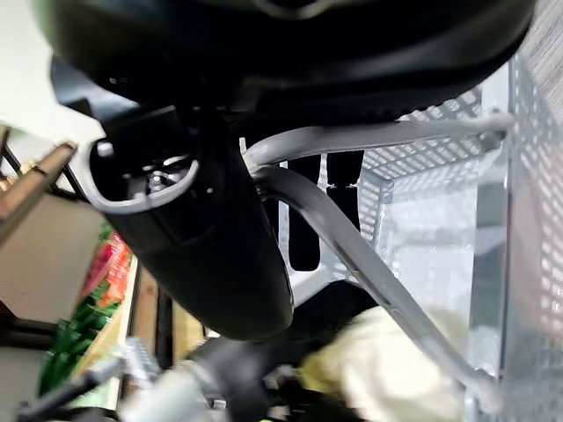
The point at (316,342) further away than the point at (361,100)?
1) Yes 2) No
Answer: 1
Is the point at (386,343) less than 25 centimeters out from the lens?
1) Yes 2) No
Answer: 1
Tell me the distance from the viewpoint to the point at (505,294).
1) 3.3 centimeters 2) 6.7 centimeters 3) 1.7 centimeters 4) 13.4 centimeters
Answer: 4
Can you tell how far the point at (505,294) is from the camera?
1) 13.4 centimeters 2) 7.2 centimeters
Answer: 1
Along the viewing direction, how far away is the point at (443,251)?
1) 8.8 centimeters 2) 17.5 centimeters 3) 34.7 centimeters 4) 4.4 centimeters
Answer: 3
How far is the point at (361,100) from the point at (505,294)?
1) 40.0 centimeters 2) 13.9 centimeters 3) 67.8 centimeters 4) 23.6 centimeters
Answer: 2
